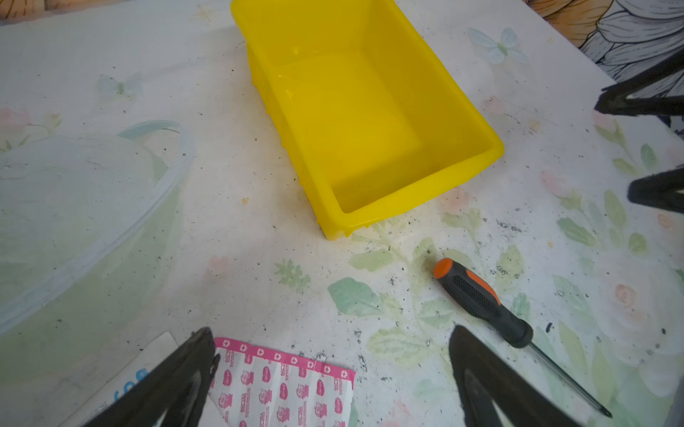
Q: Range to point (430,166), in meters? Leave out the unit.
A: 0.291
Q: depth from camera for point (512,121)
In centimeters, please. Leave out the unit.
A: 34.9
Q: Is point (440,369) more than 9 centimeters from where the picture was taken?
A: yep
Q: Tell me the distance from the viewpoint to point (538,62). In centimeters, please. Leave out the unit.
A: 41.6
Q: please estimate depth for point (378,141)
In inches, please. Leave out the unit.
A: 11.5
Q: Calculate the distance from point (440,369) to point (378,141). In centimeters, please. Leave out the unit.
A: 22.7
